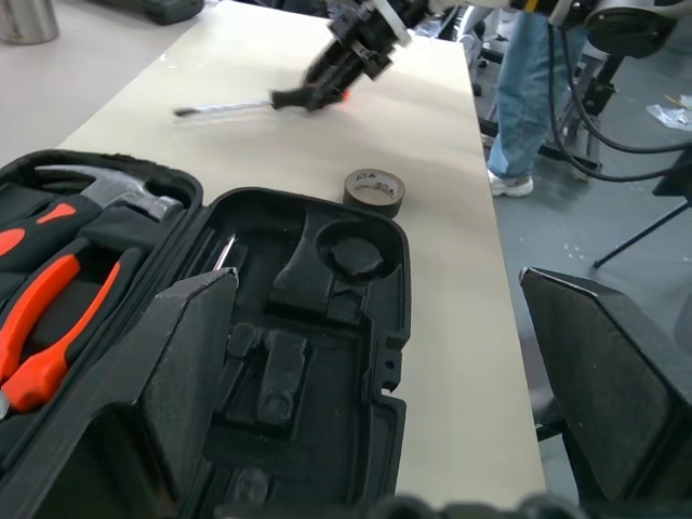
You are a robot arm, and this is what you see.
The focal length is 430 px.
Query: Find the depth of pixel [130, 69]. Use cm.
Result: approximately 47.1 cm
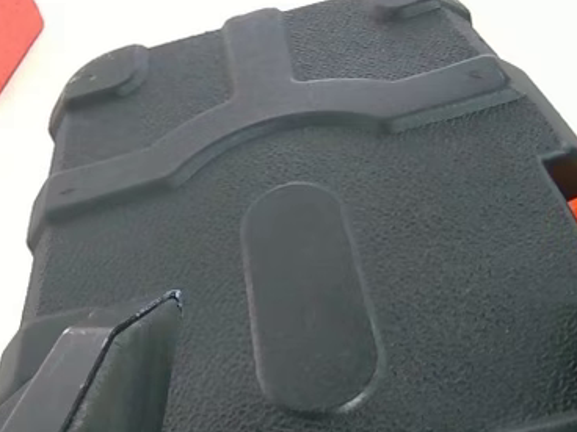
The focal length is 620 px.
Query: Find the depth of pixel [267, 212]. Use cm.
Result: approximately 13.9 cm
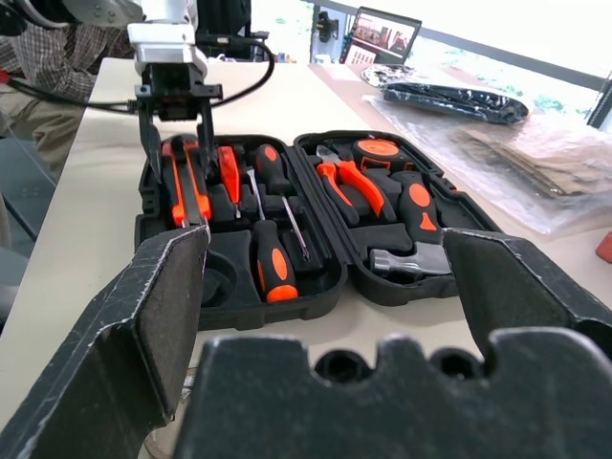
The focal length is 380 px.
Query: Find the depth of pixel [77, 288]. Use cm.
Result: approximately 26.4 cm
